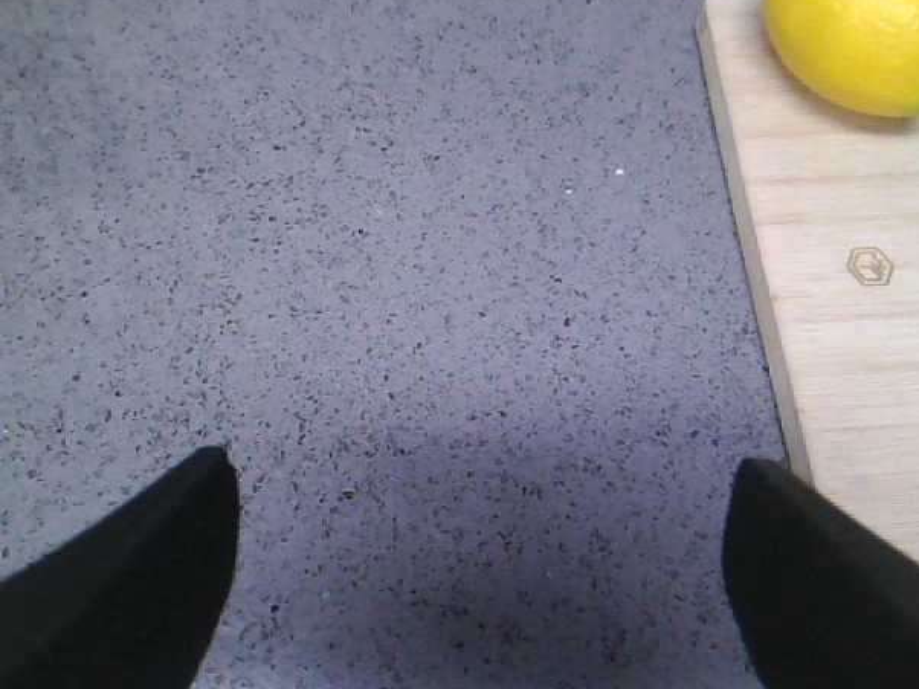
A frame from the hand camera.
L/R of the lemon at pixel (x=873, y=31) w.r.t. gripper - Right.
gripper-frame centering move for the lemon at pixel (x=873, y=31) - Right by 0.139 m, up by 0.064 m.
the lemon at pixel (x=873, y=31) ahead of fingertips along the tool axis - 0.184 m.
